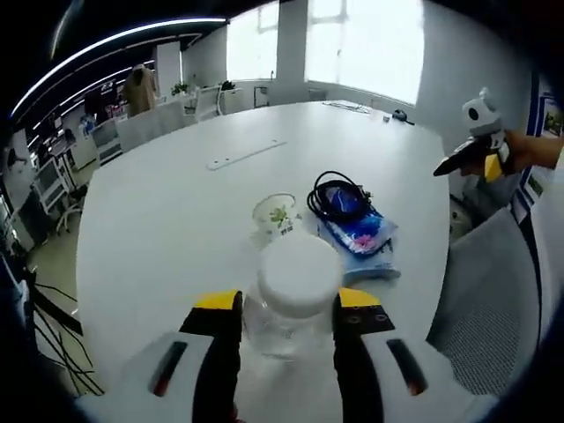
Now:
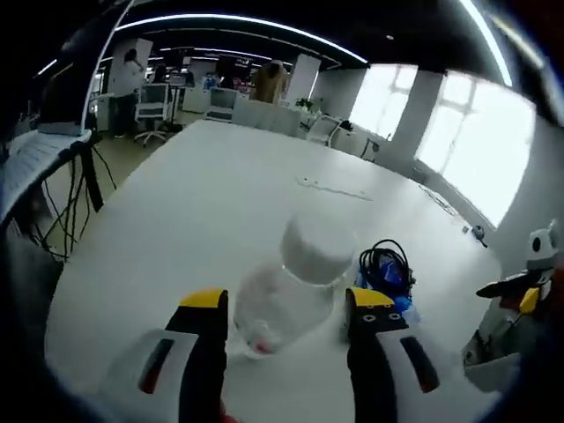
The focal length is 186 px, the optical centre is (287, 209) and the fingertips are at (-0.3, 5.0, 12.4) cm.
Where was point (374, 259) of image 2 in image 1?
[322, 196]
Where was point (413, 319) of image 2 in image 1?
[390, 230]
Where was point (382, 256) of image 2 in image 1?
[328, 189]
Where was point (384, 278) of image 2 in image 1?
[342, 211]
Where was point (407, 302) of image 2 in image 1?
[375, 219]
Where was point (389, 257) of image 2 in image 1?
[334, 187]
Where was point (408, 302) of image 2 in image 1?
[376, 218]
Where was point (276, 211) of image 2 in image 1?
[208, 207]
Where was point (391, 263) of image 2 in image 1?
[339, 191]
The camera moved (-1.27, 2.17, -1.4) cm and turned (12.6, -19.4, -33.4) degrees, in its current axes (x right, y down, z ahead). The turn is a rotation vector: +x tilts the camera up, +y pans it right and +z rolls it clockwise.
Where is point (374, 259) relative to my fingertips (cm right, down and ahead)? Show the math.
Same point in image 1: (322, 196)
Lens distortion: too large to triangulate
Estimated depth ≈ 28.0 cm
Right of the camera ≈ 14.6 cm
Down from the camera ≈ 8.4 cm
Offset = (right, down, depth) - fingertips = (14.6, 8.4, 28.0) - (-0.3, 5.0, 12.4) = (14.9, 3.4, 15.6) cm
Would closing now pinch that exact spot? no
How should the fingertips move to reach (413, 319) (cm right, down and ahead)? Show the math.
Same point in image 1: (390, 230)
Lens distortion: too large to triangulate
Estimated depth ≈ 19.5 cm
Right of the camera ≈ 19.0 cm
Down from the camera ≈ 16.5 cm
Offset = (right, down, depth) - fingertips = (19.0, 16.5, 19.5) - (-0.3, 5.0, 12.4) = (19.3, 11.5, 7.1) cm
Would closing now pinch that exact spot? no
